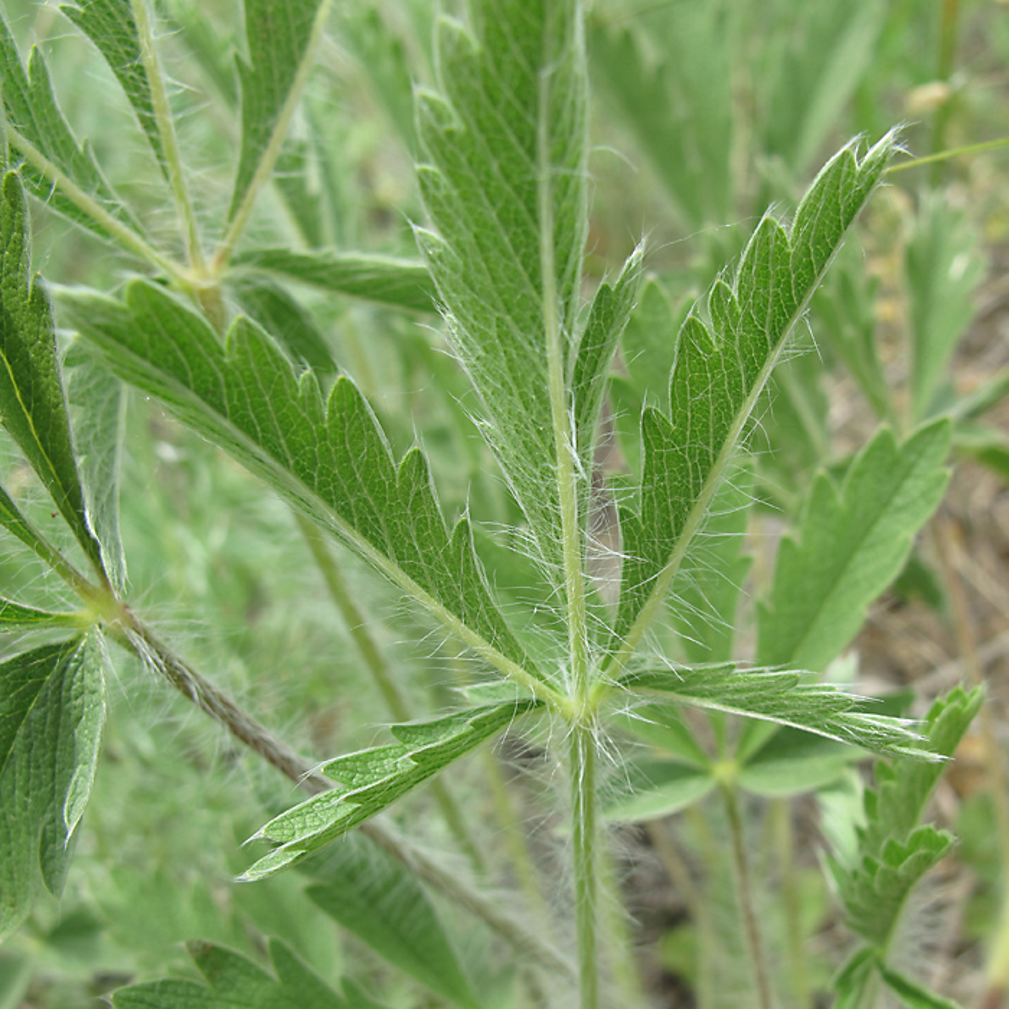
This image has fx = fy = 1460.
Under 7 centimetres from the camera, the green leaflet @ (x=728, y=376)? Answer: No.
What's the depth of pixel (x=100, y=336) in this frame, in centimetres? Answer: I'd estimate 9.2 centimetres.
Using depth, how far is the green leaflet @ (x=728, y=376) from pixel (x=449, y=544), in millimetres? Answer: I'd say 23 millimetres.
